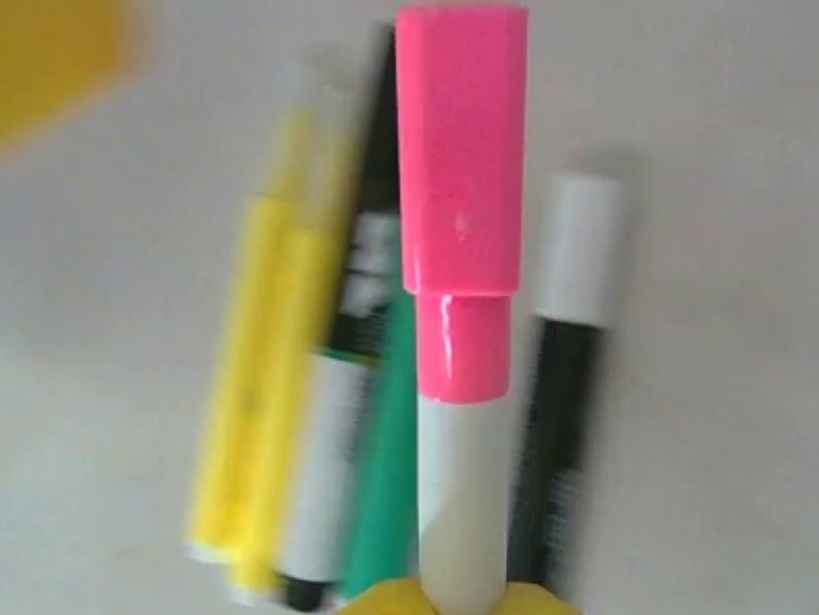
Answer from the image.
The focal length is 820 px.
What is the longest dimension of the white cap seen at [590, 205] in m? -> Approx. 0.032 m
How wide should I open the fingers to get around the white cap seen at [590, 205] in m? -> Approx. 0.017 m
Find the true width of the pink cap seen at [459, 53]. (in m) -> Approx. 0.010 m
Longest visible extent of the pink cap seen at [459, 53] in m? -> Approx. 0.034 m
closer to camera: the white cap seen at [590, 205] or the pink cap seen at [459, 53]? -> The pink cap
